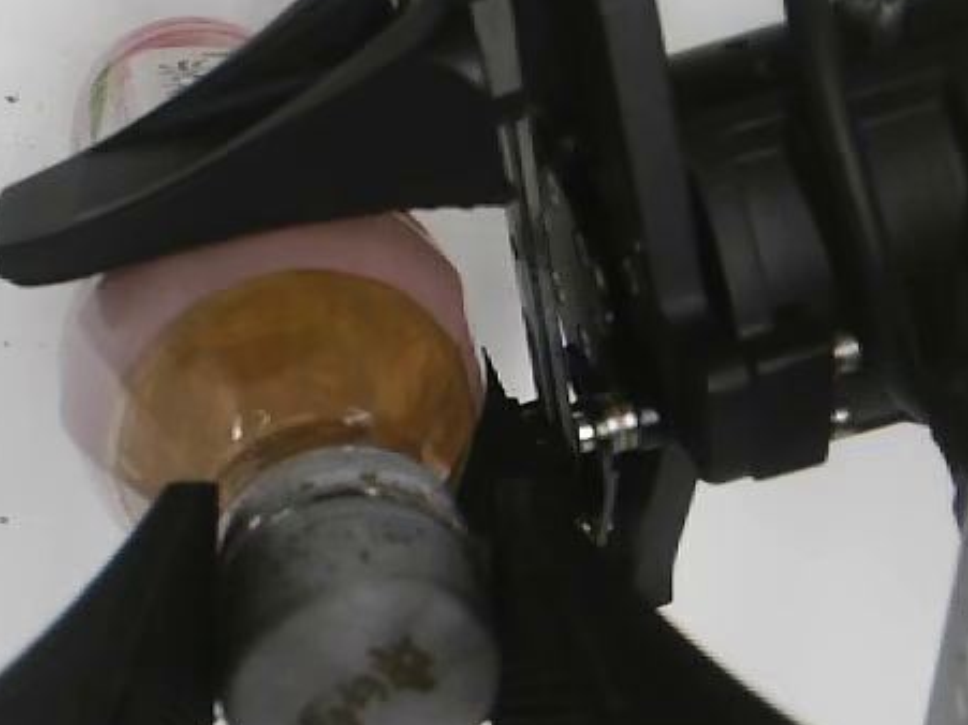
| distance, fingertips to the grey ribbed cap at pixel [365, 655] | 22mm |
